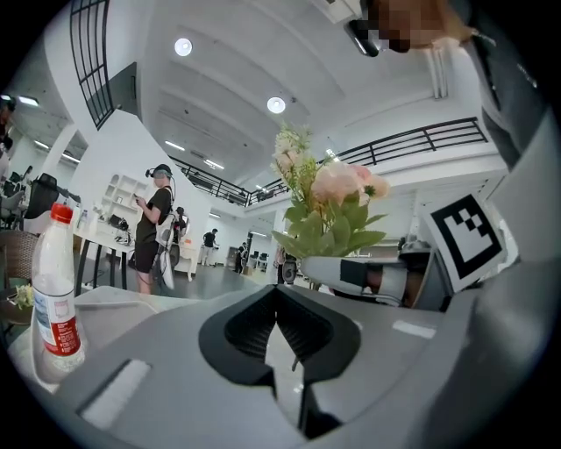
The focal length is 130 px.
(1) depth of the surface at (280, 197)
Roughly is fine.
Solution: About 385 centimeters.
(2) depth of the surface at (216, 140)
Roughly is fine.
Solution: About 546 centimeters.
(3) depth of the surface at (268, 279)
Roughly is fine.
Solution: About 345 centimeters.
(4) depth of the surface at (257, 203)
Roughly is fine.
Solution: About 468 centimeters.
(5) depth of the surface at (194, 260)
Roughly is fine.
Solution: About 276 centimeters.
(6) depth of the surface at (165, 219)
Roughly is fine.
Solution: About 102 centimeters.
